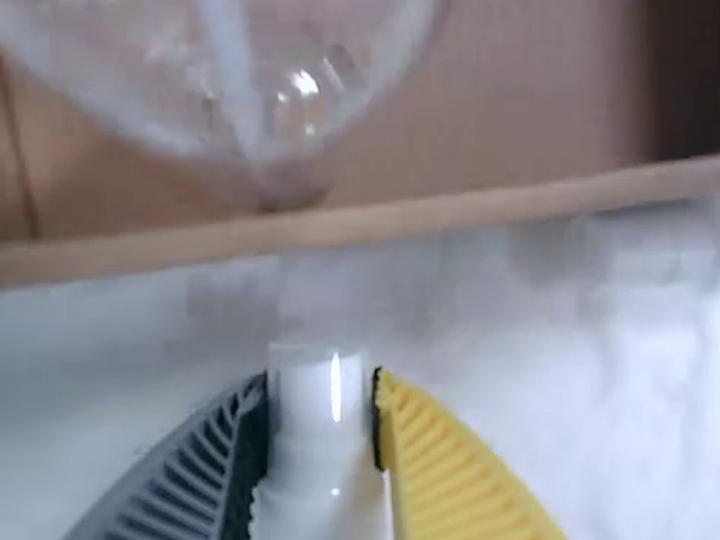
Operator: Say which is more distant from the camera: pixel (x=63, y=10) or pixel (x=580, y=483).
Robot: pixel (x=580, y=483)
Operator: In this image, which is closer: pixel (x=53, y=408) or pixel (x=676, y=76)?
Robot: pixel (x=53, y=408)
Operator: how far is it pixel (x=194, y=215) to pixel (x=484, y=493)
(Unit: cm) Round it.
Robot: 8 cm
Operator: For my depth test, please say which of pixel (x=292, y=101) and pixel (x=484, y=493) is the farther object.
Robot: pixel (x=292, y=101)
